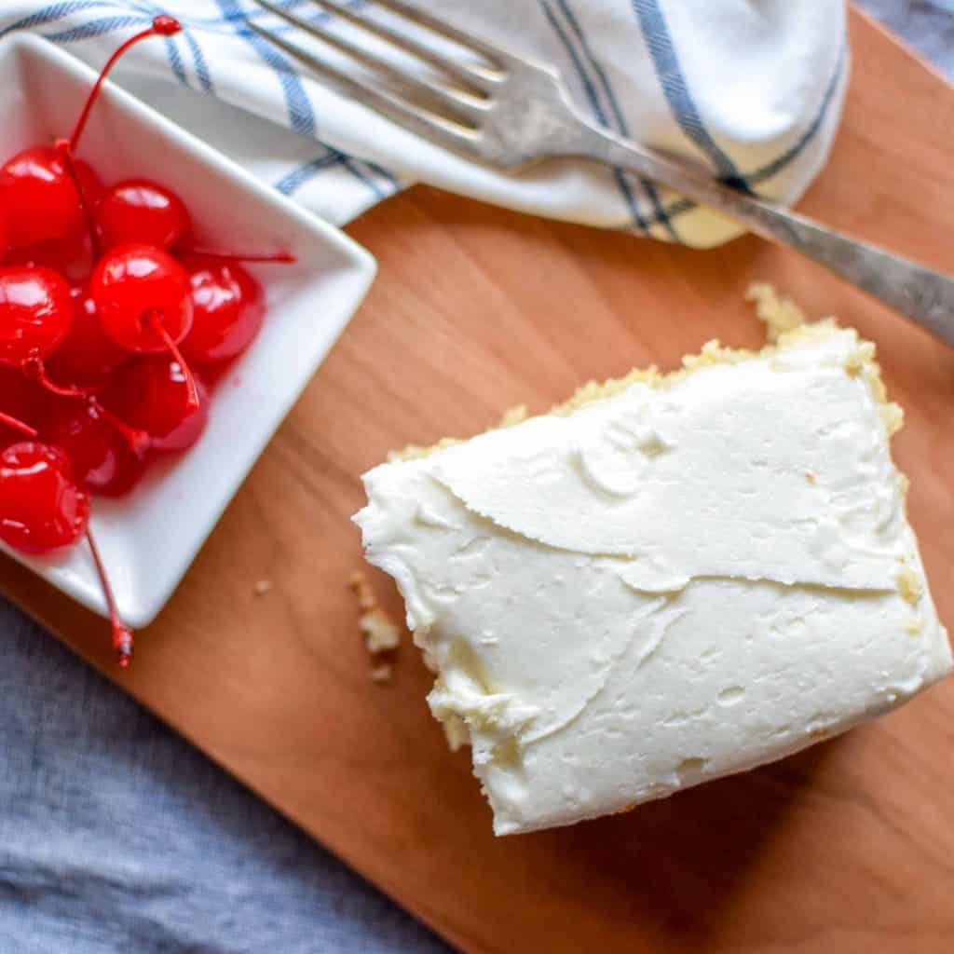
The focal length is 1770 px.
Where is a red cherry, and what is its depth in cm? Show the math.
Position in the image: (222, 310)
Edge pixels: (217, 362), (224, 260)
Size in pixels = √((224 - 217)² + (362 - 260)²) = 102 px
True size ≈ 2.1 cm
Distance = focal length · true size / size in pixels = 1770 · 2.1 / 102 = 36.4 cm
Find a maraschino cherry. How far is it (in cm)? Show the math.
Position in the image: (145, 304)
Edge pixels: (115, 248), (197, 406)
Size in pixels = √((197 - 115)² + (406 - 248)²) = 178 px
True size ≈ 3.4 cm
Distance = focal length · true size / size in pixels = 1770 · 3.4 / 178 = 33.8 cm
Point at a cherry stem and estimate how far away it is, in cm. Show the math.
Position in the image: (111, 602)
Edge pixels: (88, 526), (128, 667)
Size in pixels = √((128 - 88)² + (667 - 526)²) = 147 px
True size ≈ 2.8 cm
Distance = focal length · true size / size in pixels = 1770 · 2.8 / 147 = 33.7 cm
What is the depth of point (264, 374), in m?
0.361
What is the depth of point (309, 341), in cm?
35.9
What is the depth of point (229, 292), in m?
0.356
